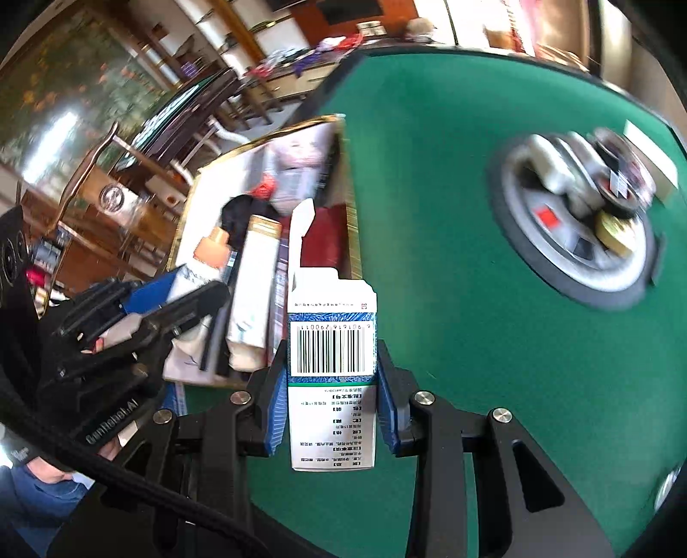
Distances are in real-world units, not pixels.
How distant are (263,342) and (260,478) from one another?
13.7 cm

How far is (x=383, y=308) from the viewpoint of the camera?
0.221m

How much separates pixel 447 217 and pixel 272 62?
2.581 metres

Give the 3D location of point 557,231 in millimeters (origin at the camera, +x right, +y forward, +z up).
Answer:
(209, 177, 50)

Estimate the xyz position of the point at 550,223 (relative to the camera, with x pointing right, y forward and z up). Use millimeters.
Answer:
(206, 181, 57)

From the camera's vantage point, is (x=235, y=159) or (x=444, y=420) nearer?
(x=444, y=420)

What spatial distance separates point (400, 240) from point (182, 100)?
1.773 metres

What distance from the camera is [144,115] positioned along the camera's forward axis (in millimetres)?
1766

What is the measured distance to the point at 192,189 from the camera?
34.7 cm

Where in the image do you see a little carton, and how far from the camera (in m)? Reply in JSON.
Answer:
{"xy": [332, 378], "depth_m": 0.096}

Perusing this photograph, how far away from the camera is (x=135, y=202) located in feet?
2.403

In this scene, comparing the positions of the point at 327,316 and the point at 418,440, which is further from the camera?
the point at 327,316

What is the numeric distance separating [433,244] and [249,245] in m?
0.171

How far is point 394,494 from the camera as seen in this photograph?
155 millimetres

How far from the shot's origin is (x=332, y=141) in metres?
0.303

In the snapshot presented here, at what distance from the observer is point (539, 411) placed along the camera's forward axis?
13.7 centimetres

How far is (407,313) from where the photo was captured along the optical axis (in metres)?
0.211

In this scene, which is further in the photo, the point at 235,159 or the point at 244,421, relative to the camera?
the point at 235,159
